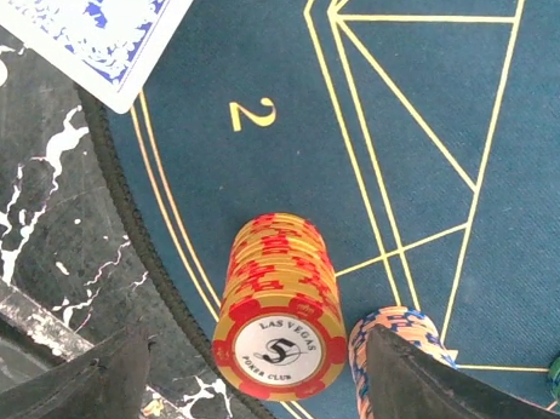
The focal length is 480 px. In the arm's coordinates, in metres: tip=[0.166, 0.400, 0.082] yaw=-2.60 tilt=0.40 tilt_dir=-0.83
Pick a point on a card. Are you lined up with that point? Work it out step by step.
Card: at (104, 28)
Spot straight below the gripper: (255, 335)
Error right in the picture ≈ -0.051 m
Error up in the picture ≈ 0.086 m
Picture right, in the arm's axes = (cos(yaw), sin(yaw)) = (cos(-2.60), sin(-2.60)) = (-0.857, -0.516)
Picture up, in the arm's axes = (-sin(yaw), cos(yaw)) = (0.516, -0.857)
Move = error right * picture right + error up * picture up = -0.051 * (-0.857, -0.516) + 0.086 * (0.516, -0.857) = (0.088, -0.047) m
Goal = tip + move = (0.166, 0.400) + (0.088, -0.047) = (0.254, 0.353) m
Length of the move = sqrt(0.088^2 + (-0.047)^2) = 0.100 m
Lined up (within 0.02 m)? 0.100 >= 0.02, so no
